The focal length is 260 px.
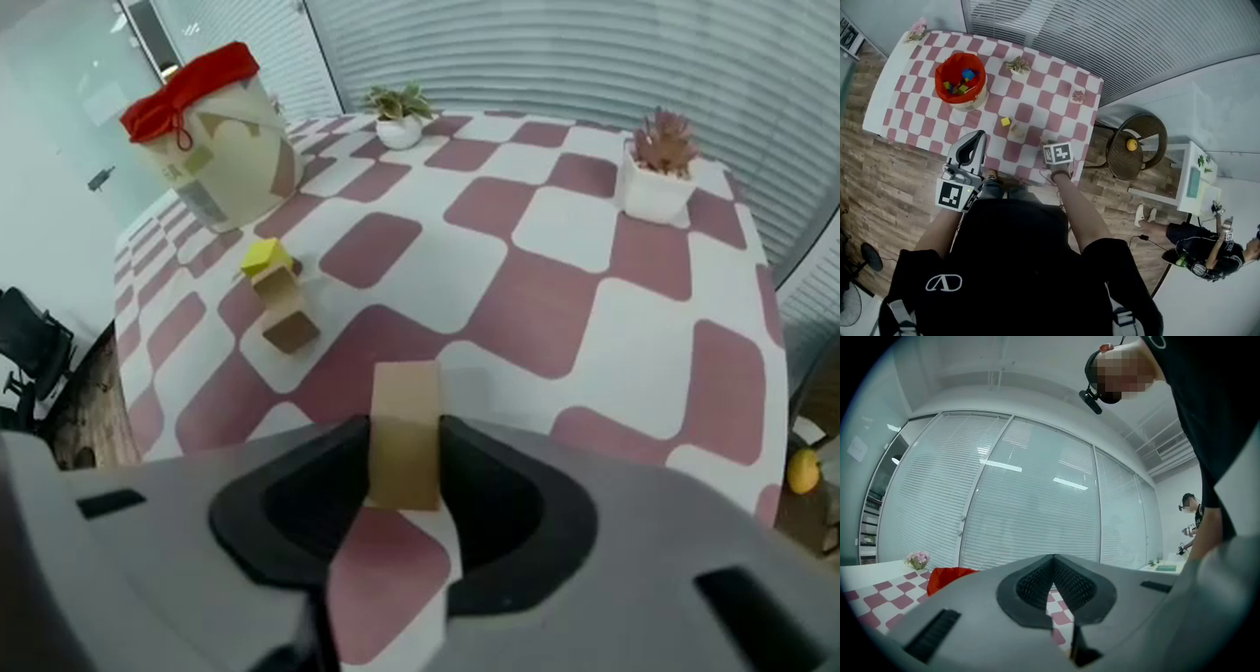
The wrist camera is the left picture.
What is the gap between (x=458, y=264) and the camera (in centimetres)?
18.5

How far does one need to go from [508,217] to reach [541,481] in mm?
194

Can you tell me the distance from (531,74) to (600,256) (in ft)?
1.321

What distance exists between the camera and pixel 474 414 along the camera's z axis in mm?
136

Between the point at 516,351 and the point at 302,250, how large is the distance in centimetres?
20.4

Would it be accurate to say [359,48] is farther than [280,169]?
Yes

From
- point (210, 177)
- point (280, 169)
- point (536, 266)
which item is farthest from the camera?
point (280, 169)

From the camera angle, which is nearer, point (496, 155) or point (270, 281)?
point (270, 281)

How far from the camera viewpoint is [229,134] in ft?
0.634

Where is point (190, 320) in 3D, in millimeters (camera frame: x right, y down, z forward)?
(-225, -6, 211)

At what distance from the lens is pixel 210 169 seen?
0.207 metres

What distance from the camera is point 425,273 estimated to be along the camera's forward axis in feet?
0.610

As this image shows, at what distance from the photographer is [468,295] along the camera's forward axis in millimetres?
171

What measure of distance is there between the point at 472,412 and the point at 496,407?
0.039 feet

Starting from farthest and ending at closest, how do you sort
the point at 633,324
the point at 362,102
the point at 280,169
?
1. the point at 362,102
2. the point at 280,169
3. the point at 633,324

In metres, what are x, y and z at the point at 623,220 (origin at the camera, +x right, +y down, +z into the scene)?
(0.169, -0.087, 0.175)

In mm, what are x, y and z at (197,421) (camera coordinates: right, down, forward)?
(-159, 69, 158)

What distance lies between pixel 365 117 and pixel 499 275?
0.492 m

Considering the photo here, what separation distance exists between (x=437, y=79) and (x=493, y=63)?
0.427 ft

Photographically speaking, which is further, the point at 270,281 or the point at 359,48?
the point at 359,48

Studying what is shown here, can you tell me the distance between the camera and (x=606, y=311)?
14.6cm

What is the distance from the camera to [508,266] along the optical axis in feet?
0.576

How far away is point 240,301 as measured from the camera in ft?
0.686
